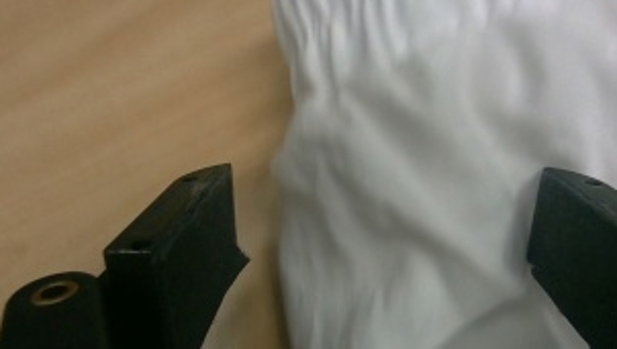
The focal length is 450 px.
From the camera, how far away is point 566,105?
4.60 inches

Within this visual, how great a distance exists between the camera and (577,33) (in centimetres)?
13.6

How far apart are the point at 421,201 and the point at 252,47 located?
8.4 cm

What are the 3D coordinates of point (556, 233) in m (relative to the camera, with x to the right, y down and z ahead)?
(0.050, 0.012, 0.084)

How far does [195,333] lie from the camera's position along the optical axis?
0.246ft

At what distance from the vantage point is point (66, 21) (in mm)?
164

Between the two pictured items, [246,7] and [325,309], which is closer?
[325,309]

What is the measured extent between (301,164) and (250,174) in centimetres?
1.7

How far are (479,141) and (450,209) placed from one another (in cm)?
2.2

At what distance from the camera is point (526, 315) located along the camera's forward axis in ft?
0.282

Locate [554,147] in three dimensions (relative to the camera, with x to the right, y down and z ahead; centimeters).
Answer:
(6.2, -0.7, 10.8)

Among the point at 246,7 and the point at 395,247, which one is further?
the point at 246,7

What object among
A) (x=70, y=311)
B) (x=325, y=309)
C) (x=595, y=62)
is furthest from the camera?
(x=595, y=62)

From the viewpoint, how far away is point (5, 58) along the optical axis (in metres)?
0.156

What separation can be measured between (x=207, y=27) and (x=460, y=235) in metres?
0.113

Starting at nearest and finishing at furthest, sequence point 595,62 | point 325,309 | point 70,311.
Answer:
point 70,311 < point 325,309 < point 595,62

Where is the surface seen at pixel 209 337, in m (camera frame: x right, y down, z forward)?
(-0.023, 0.039, 0.106)

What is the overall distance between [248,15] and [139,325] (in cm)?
12.1

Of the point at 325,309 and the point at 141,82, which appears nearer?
the point at 325,309

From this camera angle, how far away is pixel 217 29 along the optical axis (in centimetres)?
15.7

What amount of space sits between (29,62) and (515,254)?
6.30 inches

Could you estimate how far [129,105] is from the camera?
14.3cm

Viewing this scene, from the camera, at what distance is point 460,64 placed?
0.414ft
